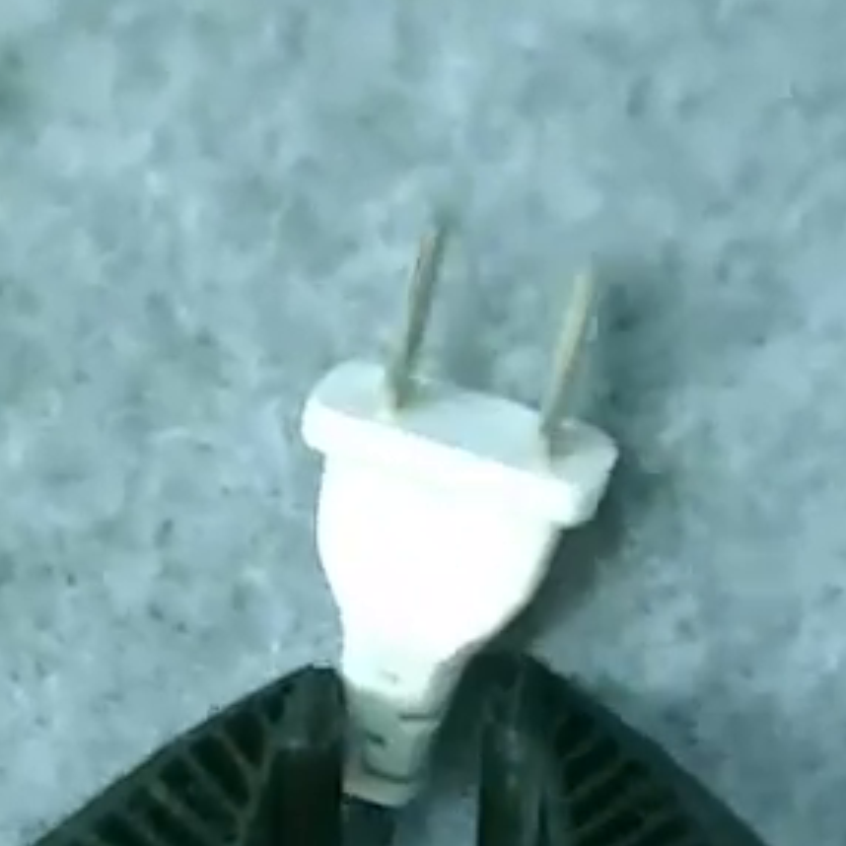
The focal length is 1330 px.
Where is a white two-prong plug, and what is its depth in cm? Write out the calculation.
Location: (439, 519)
Opposite edges: (302, 425), (541, 578)
Apparent size = √((541 − 302)² + (578 − 425)²) = 284 px
Actual size ≈ 2.2 cm
Depth = focal length × actual size ÷ apparent size = 1330 × 2.2 ÷ 284 = 10.3 cm
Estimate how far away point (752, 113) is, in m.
0.10
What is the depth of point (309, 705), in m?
0.12
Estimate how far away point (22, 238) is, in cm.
11.6
